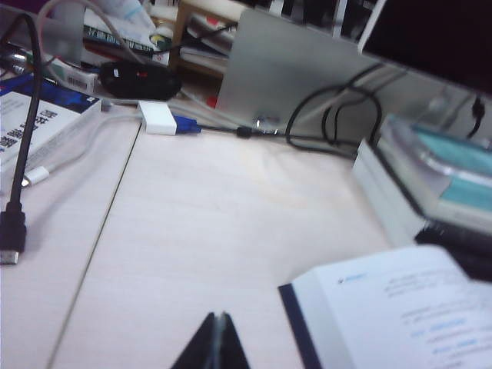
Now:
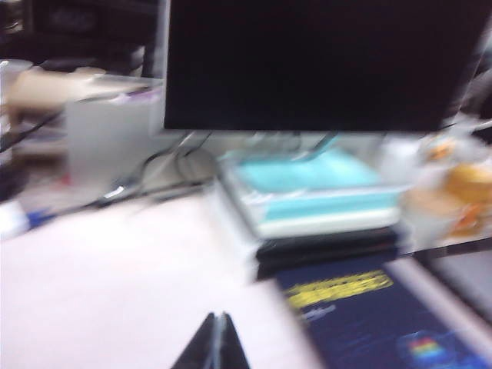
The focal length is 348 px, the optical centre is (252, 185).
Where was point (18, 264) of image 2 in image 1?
[163, 162]
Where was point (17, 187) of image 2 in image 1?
[168, 92]
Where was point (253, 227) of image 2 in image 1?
[419, 202]
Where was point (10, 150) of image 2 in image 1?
[168, 54]
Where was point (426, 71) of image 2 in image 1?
out of view
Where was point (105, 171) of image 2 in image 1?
[254, 101]
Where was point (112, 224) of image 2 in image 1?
[252, 156]
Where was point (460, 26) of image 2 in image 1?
out of view
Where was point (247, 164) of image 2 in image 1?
[418, 131]
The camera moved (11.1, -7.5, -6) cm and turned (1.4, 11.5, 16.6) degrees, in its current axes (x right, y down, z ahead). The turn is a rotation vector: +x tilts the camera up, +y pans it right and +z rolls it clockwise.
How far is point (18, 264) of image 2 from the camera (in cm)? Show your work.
In image 1: (163, 162)
Lens distortion: small
Corrected for the turn = (163, 162) rotated by (-1.4, -11.5, -16.6) degrees = (83, 208)
Disparity in x = 83 - 18 = 65 px
Pixels from centre = 83 - 252 = -169 px
Depth = (focal length × move right - pixels from centre × move ahead) / disparity = (348 × 11.1 - (-169) × (-6)) / 65 = (3862.8 - 1014) / 65 = 2848.8 / 65 = 43.8 cm
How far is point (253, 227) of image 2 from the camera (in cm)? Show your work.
In image 1: (419, 202)
Lens distortion: small
Corrected for the turn = (419, 202) rotated by (-1.4, -11.5, -16.6) degrees = (340, 174)
Disparity in x = 340 - 253 = 87 px
Pixels from centre = 340 - 252 = 88 px
Depth = (focal length × move right - pixels from centre × move ahead) / disparity = (348 × 11.1 - 88 × (-6)) / 87 = (3862.8 - (-528)) / 87 = 4390.8 / 87 = 50.5 cm
